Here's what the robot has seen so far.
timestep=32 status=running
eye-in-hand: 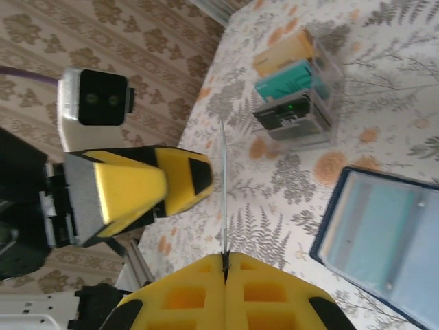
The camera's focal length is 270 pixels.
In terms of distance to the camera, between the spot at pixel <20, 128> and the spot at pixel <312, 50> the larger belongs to the spot at pixel <20, 128>.
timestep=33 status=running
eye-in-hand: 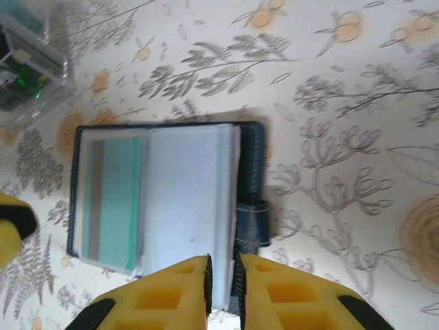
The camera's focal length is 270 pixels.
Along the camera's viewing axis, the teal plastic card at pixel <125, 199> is 7.0 in out.
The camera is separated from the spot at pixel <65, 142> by 9.1 in.
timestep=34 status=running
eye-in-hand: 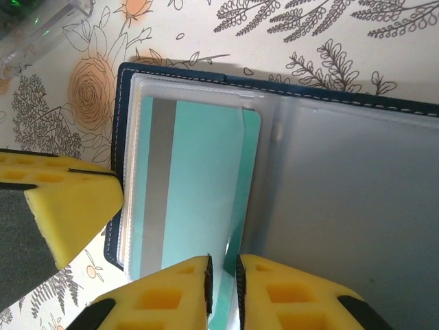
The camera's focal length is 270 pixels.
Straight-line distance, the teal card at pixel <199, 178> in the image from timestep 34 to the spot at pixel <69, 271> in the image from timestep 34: 5.2 in.
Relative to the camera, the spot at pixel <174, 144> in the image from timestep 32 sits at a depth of 31.8 in.
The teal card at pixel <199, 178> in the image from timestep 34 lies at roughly 3.9 in from the camera.
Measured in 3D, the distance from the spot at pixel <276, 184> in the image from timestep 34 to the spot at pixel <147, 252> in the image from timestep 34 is 2.6 in.
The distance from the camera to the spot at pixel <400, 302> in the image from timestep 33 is 4.4 in.
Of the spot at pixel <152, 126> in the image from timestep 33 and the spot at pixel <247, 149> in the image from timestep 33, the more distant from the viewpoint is the spot at pixel <152, 126> in the image from timestep 33.
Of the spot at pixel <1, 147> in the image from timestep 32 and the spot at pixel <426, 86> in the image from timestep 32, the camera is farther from the spot at pixel <426, 86> in the image from timestep 32.
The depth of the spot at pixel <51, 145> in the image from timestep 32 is 25.7 in.
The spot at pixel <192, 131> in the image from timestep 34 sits 3.9 in from the camera.
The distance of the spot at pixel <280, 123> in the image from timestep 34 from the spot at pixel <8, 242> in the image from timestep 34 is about 4.1 in.
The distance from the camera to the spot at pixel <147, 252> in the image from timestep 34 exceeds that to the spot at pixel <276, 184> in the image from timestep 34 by 1.1 in.
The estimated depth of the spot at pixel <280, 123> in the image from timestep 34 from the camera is 3.6 in.
